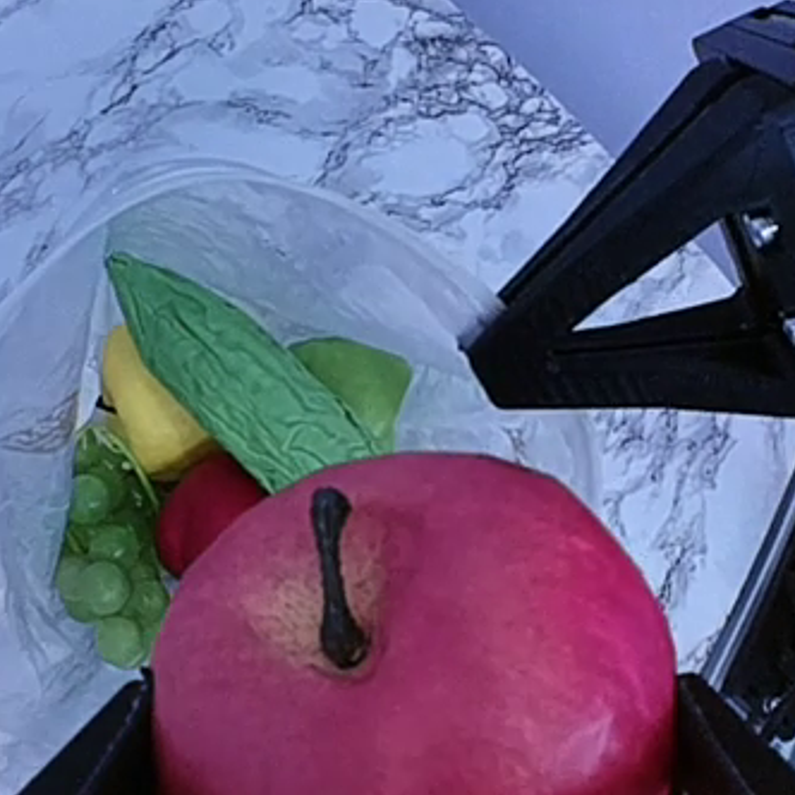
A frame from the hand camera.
Q: Does the lemon fail to be nearer the lens than the red fruit at pixel <494, 729>?
A: Yes.
Q: If a vertical crop line were drawn between the red fruit at pixel <494, 729> and the lemon, which side, right or left, should you keep to retain the red fruit at pixel <494, 729>?
A: Right.
Q: If a sideways scanning beam hits the lemon after the red fruit at pixel <494, 729>, is it travelling toward the left or right?
A: Left.
Q: If I tell someone to run a cable straight from the camera to one object, which needs more cable, the lemon or the red fruit at pixel <494, 729>?
A: The lemon.
